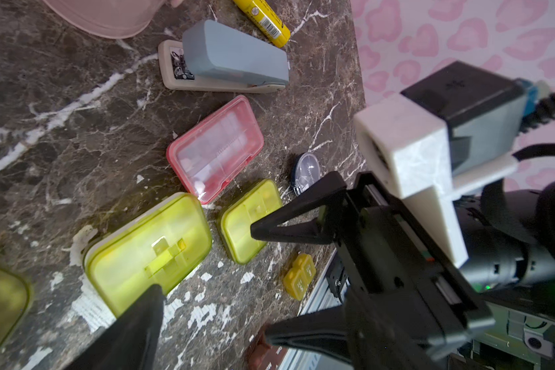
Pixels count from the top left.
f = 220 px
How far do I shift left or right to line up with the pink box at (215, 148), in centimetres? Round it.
4 cm to the left

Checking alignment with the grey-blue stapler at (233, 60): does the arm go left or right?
Left

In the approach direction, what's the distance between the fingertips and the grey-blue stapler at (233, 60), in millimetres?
148 mm

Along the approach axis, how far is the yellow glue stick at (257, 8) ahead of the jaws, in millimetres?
256 mm

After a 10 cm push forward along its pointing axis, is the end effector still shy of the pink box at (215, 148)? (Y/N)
Y

